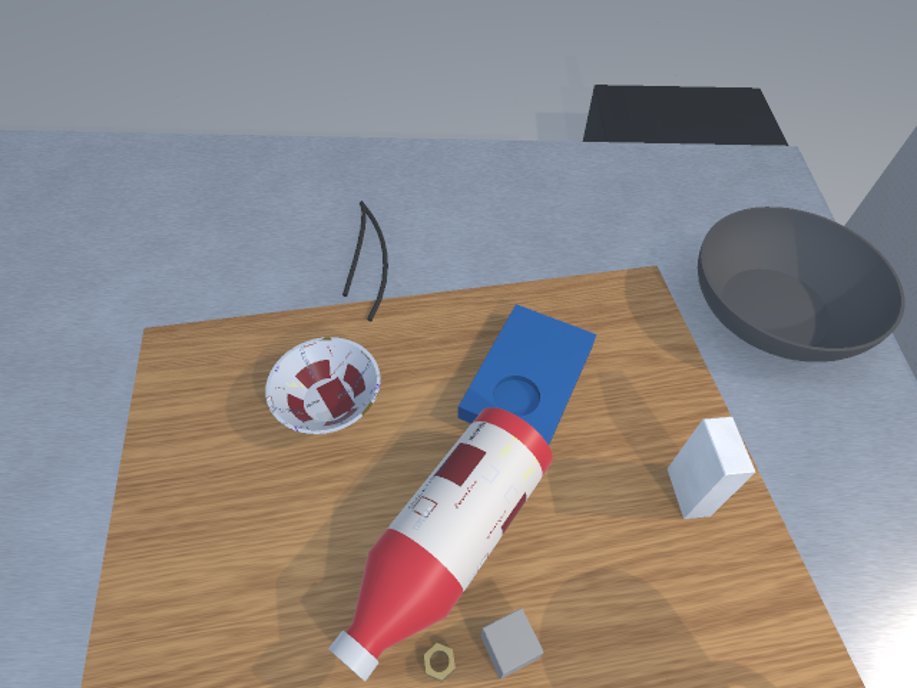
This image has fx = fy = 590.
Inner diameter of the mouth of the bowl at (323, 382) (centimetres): 8.8
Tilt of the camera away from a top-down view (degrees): 36
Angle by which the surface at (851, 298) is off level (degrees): 43
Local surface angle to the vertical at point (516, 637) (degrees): 90
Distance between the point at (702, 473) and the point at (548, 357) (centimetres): 15.9
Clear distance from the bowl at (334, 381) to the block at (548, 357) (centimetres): 6.6
